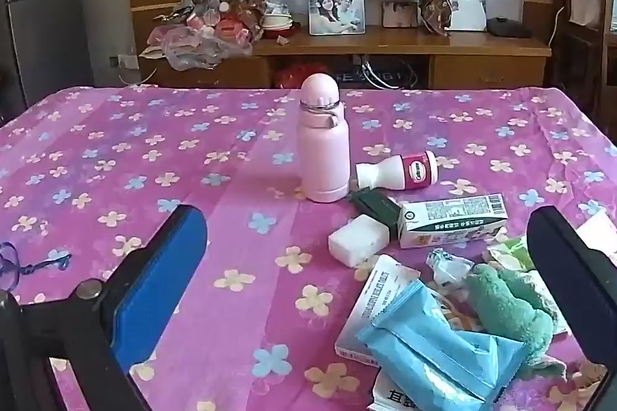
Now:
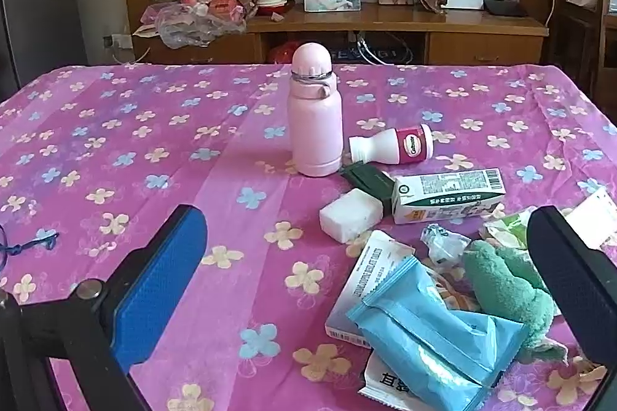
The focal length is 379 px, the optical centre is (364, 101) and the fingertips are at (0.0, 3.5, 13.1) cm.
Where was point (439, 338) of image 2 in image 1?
[444, 356]
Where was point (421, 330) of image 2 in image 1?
[427, 350]
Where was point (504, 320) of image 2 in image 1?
[505, 340]
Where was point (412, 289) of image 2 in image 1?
[417, 311]
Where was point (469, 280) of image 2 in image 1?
[473, 302]
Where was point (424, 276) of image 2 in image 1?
[430, 298]
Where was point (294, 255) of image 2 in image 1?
[304, 278]
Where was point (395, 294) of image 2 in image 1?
[402, 316]
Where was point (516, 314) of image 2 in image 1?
[517, 333]
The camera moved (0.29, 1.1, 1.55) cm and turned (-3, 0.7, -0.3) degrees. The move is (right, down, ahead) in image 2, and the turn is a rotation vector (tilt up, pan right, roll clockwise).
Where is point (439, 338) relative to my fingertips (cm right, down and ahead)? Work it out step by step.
Match in image 1: (444, 356)
Lens distortion: too large to triangulate
Depth by eye ≈ 22.3 cm
Right of the camera ≈ 5.3 cm
Down from the camera ≈ 16.6 cm
Offset = (right, down, depth) − fingertips = (5.3, 16.6, 22.3) − (0.0, 3.5, 13.1) = (5.3, 13.1, 9.2) cm
Between the fingers? no
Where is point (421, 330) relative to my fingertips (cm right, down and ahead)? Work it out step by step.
Match in image 1: (427, 350)
Lens distortion: too large to triangulate
Depth by eye ≈ 22.7 cm
Right of the camera ≈ 4.0 cm
Down from the camera ≈ 16.0 cm
Offset = (right, down, depth) − fingertips = (4.0, 16.0, 22.7) − (0.0, 3.5, 13.1) = (4.0, 12.5, 9.6) cm
Between the fingers? no
